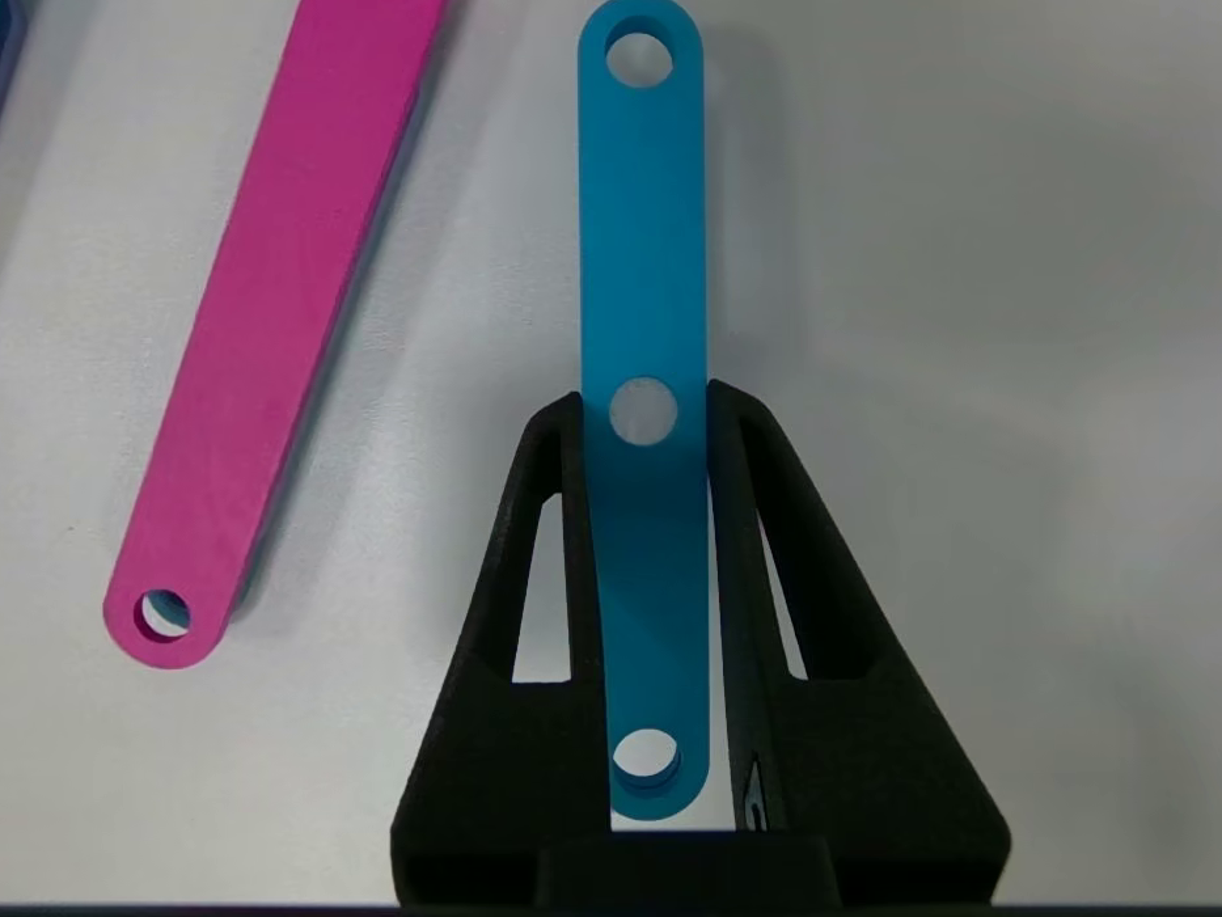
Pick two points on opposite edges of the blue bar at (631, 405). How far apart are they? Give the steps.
Actual span ≈ 1.8 cm
Edge pixels: (585, 406), (705, 405)
Span in the image = √((705 - 585)² + (406 - 405)²) = 120 px
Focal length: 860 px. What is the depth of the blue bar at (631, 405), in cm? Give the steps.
Depth = focal length · actual span / span in the image = 860 · 1.8 / 120 = 12.9 cm
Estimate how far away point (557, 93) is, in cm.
13.7
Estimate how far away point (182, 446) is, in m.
0.135
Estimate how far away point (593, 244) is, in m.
0.127
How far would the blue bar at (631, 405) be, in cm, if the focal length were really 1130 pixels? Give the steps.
Depth = focal length · actual span / span in the image = 1130 · 1.8 / 120 = 16.9 cm
